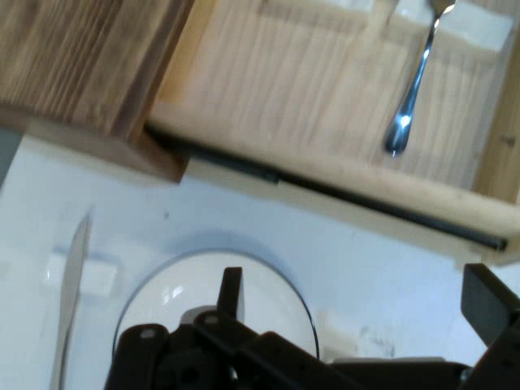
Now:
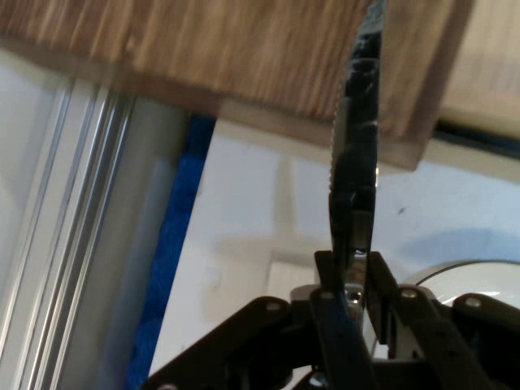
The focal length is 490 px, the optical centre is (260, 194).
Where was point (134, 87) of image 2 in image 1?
out of view
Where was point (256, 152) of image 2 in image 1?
[53, 165]
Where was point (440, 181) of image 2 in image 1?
[198, 192]
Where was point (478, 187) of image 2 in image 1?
[226, 197]
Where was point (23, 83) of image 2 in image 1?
out of view
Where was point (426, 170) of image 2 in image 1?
[188, 183]
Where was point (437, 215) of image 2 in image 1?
[193, 220]
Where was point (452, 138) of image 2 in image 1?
[184, 149]
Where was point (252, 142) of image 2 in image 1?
[51, 156]
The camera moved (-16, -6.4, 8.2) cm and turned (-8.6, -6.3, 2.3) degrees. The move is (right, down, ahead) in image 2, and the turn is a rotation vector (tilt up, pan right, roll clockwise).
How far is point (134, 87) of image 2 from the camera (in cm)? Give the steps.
Same point in image 1: out of view, so can't triangulate
Depth by eye: about 44.6 cm
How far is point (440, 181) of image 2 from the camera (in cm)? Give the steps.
Same point in image 1: (198, 192)
Lens distortion: small
With the camera's turn undone = (198, 192) rotated by (8.6, 6.3, -2.3) degrees = (250, 120)
Disparity in x = 250 - 440 = -190 px
Pixels from centre = 250 - 260 = -10 px
Depth = (focal length * move right - pixels from centre * move ahead) / disparity = (490 * (-16) - (-10) * 8.2) / (-190) = (-7840 - (-82)) / (-190) = -7758 / (-190) = 40.8 cm
